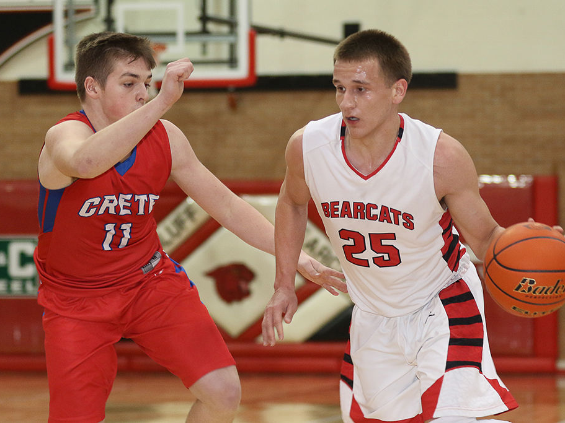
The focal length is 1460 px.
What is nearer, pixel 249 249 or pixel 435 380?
pixel 435 380

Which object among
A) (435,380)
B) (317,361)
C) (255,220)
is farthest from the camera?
(317,361)

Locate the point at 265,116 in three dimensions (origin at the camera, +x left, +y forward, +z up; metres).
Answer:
(0.18, 15.26, 0.99)

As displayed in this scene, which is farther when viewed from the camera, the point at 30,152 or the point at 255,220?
the point at 30,152

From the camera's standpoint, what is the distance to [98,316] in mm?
6157

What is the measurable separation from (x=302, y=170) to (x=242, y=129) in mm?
9043

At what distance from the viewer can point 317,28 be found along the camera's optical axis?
50.1 feet

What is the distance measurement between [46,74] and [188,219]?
2.82m

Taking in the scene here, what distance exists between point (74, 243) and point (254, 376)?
752 centimetres

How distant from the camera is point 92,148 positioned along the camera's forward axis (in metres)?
5.50

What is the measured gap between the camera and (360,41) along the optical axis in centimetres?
588

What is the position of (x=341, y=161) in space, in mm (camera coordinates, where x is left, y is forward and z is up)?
(-247, 6100, 210)

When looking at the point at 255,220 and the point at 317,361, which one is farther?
the point at 317,361

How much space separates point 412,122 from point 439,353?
3.42 ft

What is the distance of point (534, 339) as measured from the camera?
13.5m

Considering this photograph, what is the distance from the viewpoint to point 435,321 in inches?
230

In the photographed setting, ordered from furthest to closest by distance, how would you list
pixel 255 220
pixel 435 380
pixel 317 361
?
pixel 317 361 > pixel 255 220 > pixel 435 380

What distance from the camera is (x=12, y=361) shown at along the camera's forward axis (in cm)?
1417

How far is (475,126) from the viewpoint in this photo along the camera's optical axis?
14777 mm

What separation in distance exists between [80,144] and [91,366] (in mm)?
970

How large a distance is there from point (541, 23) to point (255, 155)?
3.23 metres

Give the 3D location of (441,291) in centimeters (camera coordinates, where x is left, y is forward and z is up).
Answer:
(-66, 605, -33)

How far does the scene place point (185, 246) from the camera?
14053 millimetres
